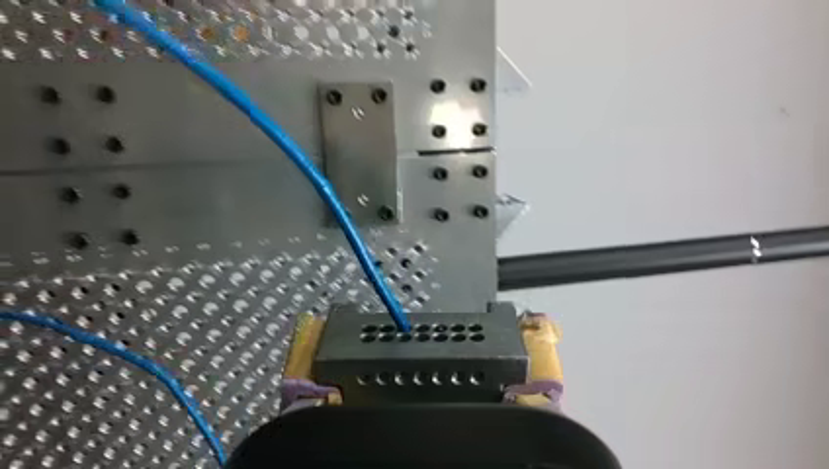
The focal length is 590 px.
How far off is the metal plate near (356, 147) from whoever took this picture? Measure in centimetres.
40.2

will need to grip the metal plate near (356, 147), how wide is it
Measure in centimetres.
4.9

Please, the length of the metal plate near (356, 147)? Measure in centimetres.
9.7

